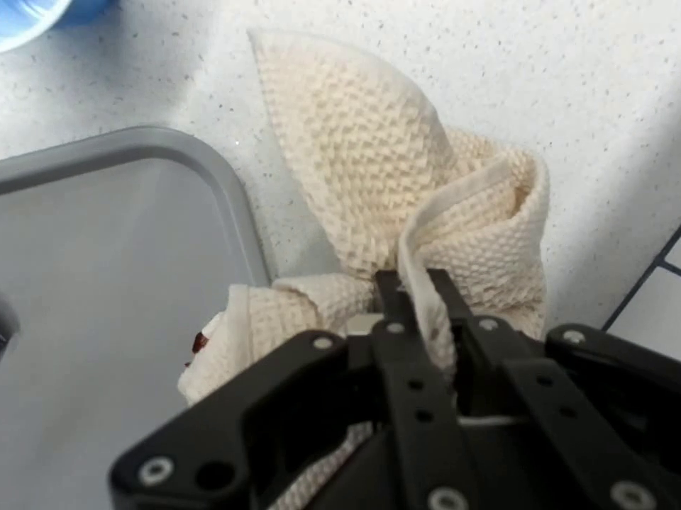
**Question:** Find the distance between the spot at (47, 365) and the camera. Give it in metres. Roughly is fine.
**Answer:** 0.35m

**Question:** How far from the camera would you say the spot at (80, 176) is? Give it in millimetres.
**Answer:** 309mm

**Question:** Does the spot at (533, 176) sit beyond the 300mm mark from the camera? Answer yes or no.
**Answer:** no

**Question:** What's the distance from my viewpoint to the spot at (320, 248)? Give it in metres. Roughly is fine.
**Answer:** 0.35m

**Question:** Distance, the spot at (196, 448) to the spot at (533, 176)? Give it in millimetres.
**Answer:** 134mm

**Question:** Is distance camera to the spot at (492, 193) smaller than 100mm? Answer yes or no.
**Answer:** no

